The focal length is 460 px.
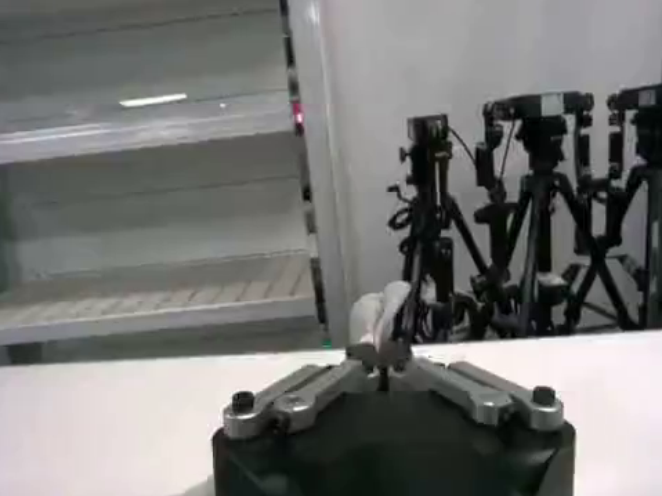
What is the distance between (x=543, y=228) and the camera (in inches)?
40.34

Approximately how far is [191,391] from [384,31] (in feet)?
3.962

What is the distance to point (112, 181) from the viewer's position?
130.2 centimetres

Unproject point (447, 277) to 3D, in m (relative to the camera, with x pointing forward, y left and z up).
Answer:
(0.906, -0.234, -0.058)

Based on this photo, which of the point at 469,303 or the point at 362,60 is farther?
the point at 362,60

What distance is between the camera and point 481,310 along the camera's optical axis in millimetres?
1019

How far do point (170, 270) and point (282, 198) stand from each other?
35.9 centimetres

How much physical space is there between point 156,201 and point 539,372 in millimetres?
1134

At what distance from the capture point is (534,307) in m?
1.021

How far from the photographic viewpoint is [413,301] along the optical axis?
3.225 ft

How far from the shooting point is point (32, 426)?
0.478 m

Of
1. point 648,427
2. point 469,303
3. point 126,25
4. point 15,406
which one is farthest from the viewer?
point 126,25

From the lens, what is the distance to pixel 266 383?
0.494 metres

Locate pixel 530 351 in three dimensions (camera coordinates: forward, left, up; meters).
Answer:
(0.476, -0.215, -0.112)

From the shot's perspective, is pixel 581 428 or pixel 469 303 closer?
pixel 581 428

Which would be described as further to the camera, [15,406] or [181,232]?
[181,232]

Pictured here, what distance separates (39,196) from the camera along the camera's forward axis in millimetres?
1327

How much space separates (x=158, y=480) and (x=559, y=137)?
3.198ft

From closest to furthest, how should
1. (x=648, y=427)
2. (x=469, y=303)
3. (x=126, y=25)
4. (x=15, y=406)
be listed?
(x=648, y=427), (x=15, y=406), (x=469, y=303), (x=126, y=25)

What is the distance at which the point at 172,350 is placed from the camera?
126.8 centimetres

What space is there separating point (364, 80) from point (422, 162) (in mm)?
520

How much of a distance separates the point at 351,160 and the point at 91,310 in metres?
0.800

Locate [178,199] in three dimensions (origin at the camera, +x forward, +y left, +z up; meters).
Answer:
(1.297, 0.416, 0.132)
